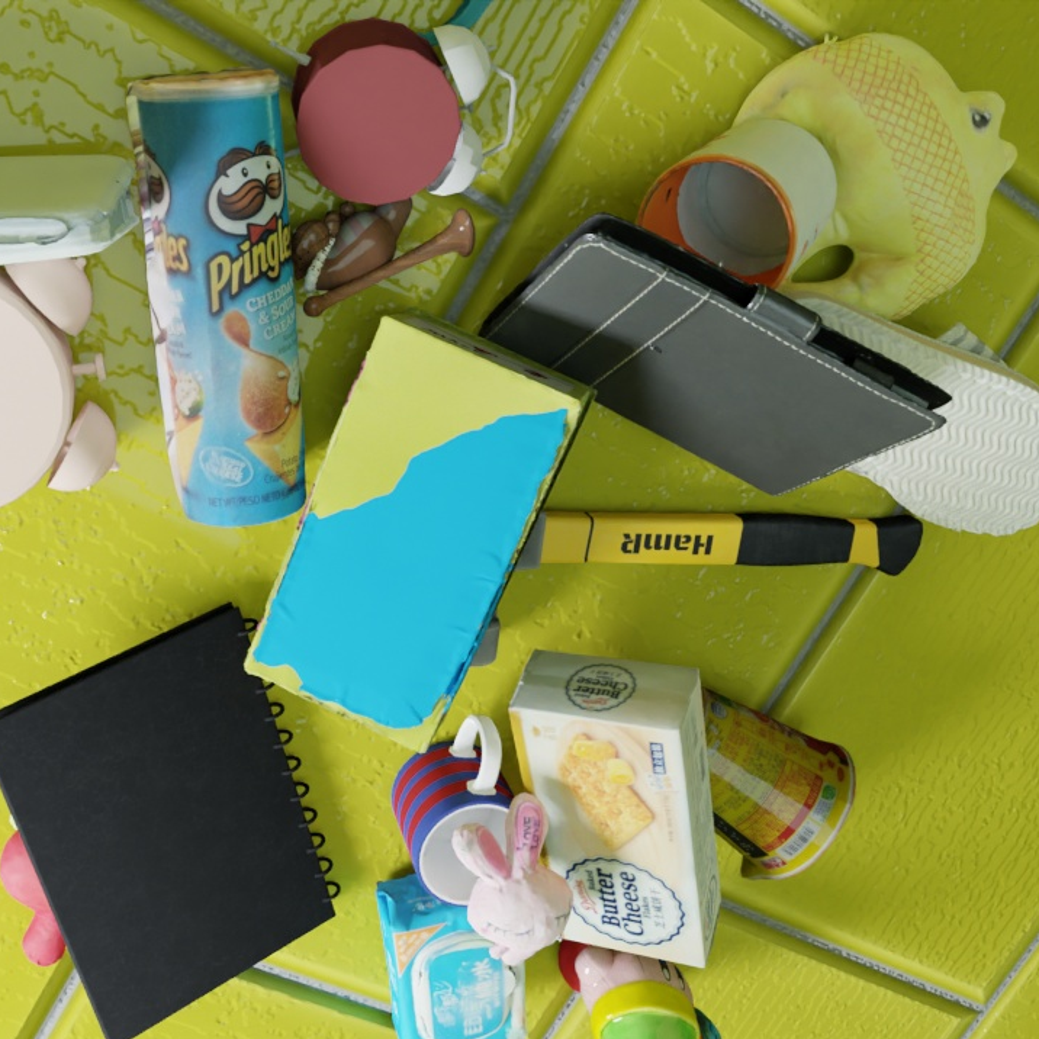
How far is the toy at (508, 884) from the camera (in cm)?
78.6
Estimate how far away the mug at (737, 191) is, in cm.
71.1
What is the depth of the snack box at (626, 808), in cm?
82.2
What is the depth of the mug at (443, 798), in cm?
83.1
